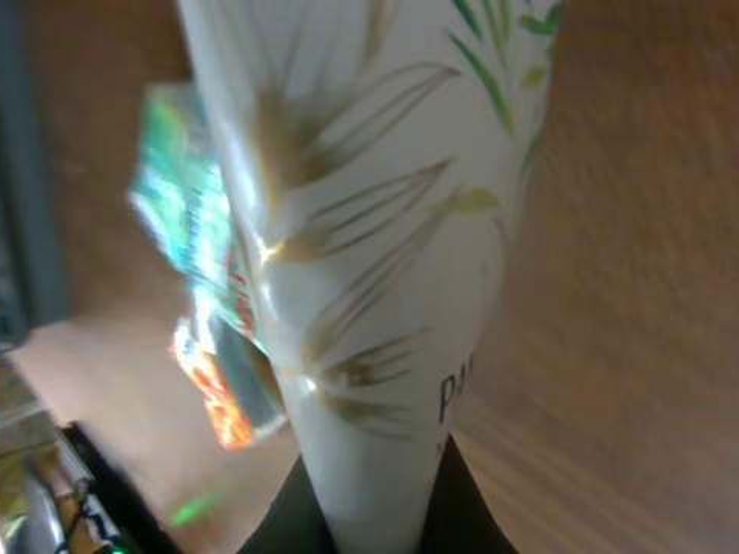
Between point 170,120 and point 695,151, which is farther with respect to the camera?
point 170,120

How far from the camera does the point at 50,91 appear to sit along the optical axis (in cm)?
38.2

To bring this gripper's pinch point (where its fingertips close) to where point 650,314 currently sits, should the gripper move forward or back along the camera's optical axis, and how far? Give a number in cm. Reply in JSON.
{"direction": "forward", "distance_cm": 3.8}

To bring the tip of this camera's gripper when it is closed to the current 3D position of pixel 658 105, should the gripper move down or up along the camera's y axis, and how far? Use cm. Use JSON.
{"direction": "up", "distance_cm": 7.6}

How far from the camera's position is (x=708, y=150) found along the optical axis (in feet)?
0.376

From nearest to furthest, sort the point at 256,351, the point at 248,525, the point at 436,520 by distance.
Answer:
the point at 436,520, the point at 256,351, the point at 248,525

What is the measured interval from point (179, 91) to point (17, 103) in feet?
0.867

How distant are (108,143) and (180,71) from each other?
0.372 feet

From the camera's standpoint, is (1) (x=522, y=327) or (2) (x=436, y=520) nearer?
(2) (x=436, y=520)

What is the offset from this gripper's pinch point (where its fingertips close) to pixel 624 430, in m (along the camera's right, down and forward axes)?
(0.075, 0.010, 0.051)

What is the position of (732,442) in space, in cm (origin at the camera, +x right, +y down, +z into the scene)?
(9.3, 4.3, 12.7)

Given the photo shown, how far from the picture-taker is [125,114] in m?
0.307

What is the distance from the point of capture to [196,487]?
388 mm

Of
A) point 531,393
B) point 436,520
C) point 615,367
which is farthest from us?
point 531,393

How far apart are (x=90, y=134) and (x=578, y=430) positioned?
1.179ft

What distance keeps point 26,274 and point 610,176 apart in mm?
496

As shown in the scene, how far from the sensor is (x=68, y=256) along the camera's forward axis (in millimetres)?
452

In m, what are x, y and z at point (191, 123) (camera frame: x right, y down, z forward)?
(-0.074, -0.064, 0.207)

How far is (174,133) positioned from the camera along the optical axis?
210 millimetres

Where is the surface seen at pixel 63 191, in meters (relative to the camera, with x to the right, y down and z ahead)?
(-0.257, -0.072, 0.417)

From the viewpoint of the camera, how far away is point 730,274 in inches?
4.65

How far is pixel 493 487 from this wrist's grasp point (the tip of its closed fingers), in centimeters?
11.0

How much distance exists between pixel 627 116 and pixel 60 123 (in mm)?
407

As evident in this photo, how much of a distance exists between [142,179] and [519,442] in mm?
200

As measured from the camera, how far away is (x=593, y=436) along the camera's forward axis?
6.01 inches

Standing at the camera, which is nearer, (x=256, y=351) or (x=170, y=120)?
(x=170, y=120)

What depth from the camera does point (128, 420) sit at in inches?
18.09
